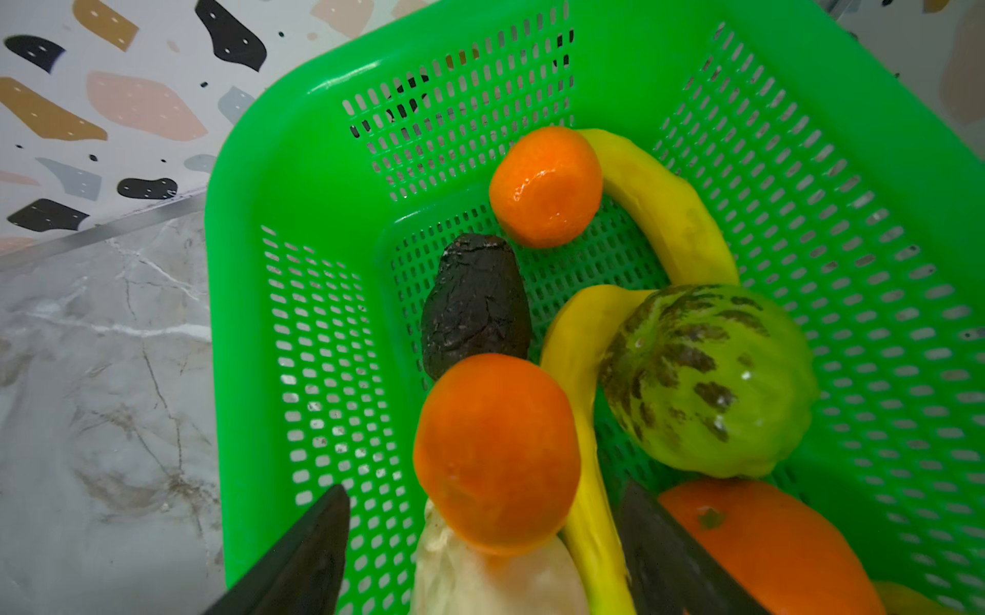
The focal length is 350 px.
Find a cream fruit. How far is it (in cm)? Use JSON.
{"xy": [496, 580], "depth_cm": 11.9}
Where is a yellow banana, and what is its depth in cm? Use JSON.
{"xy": [667, 213], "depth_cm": 18.6}
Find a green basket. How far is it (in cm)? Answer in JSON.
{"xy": [276, 213], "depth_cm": 17.2}
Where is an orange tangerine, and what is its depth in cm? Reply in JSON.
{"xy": [496, 452], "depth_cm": 11.0}
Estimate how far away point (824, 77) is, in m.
0.129
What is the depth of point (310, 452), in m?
0.138
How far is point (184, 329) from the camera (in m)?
0.256
